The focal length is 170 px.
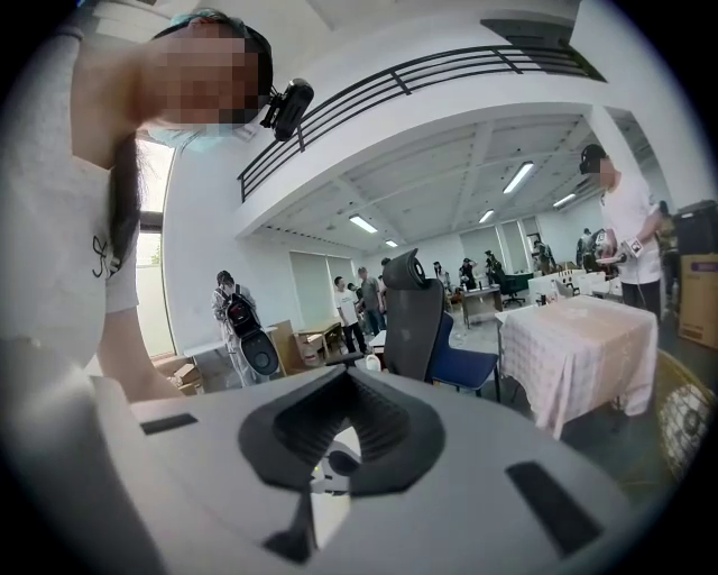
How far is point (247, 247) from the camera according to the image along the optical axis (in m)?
2.76

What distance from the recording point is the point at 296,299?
11.925 ft

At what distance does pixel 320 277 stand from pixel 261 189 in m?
2.70

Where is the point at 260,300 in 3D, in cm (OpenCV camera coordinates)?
(-171.8, 24.9, 285.6)

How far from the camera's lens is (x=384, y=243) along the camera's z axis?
486.7 centimetres

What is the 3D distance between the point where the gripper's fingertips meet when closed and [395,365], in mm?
838

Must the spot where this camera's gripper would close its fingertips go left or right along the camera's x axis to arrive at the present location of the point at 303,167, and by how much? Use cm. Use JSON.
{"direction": "left", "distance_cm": 61.5}

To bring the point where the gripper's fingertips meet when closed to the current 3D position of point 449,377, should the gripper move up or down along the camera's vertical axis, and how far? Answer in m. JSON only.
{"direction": "down", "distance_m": 0.467}

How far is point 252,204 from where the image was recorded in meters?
2.25

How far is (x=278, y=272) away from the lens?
3.33 metres

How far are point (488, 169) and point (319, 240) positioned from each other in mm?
4250

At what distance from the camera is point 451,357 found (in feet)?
3.33

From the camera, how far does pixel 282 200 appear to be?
198.9cm

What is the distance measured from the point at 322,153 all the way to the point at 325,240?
3248 mm

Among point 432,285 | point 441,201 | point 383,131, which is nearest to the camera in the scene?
point 432,285

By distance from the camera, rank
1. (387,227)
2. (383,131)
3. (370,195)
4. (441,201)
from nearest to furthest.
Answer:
(383,131) < (370,195) < (441,201) < (387,227)

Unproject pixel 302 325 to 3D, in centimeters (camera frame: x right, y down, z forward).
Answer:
(-118.2, 85.9, 365.6)

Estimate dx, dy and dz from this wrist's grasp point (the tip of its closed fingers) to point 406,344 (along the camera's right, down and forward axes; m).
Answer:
(0.244, 0.212, 0.634)

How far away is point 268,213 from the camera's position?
2202 millimetres

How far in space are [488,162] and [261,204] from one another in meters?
3.65

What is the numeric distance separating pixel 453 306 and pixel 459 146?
3.95 meters

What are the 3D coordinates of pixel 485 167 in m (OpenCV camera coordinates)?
(2.262, -2.069, 2.156)

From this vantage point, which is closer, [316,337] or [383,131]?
[383,131]

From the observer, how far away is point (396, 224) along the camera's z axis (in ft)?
14.33

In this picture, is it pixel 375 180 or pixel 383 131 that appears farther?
pixel 375 180

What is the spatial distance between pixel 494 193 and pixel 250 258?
5532 millimetres

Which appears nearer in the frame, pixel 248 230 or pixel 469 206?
pixel 248 230
